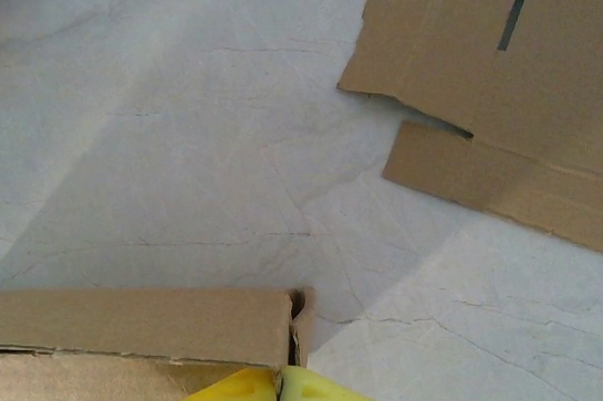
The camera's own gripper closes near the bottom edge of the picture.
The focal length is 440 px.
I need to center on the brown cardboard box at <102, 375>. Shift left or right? Left
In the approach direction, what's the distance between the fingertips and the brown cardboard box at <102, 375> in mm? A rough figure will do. 90 millimetres
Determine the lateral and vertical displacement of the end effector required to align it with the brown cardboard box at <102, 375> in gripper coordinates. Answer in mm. 84 millimetres to the left, 86 millimetres down
